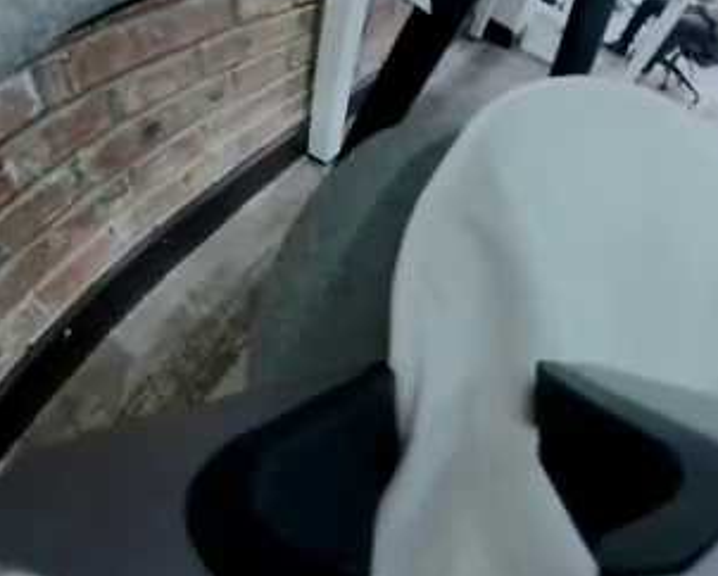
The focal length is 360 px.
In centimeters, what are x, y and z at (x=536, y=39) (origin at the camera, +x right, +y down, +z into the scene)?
(83.4, -120.7, 132.8)

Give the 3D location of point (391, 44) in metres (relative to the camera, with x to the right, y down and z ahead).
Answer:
(0.057, -0.628, 0.796)

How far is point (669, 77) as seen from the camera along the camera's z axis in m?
1.718

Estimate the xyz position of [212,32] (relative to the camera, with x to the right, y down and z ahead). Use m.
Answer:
(-0.204, -0.305, 0.382)

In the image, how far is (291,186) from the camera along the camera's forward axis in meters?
0.740

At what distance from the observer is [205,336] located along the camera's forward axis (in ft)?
1.949

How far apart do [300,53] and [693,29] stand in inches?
101.60

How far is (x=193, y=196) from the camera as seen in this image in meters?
0.567

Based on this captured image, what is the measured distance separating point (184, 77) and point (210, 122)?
0.097 meters

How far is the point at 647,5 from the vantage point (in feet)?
4.611

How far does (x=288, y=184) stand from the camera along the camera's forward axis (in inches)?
29.18

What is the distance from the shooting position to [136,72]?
0.341 m

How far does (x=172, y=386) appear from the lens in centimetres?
56.0

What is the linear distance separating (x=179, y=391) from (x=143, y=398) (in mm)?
56

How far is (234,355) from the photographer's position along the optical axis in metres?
0.602
